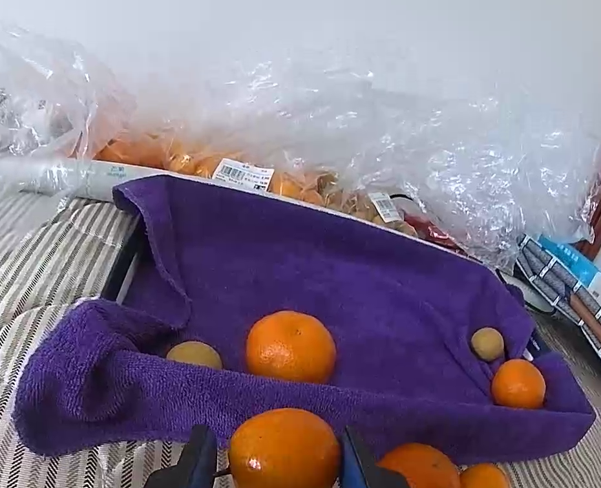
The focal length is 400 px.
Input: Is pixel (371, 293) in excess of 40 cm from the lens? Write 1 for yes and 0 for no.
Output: 0
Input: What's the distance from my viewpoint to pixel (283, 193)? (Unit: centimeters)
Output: 38.5 cm.
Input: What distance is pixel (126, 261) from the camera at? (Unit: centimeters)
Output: 20.6 cm.
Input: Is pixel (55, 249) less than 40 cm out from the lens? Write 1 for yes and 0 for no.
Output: 1
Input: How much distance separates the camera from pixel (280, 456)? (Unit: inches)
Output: 3.6 in.
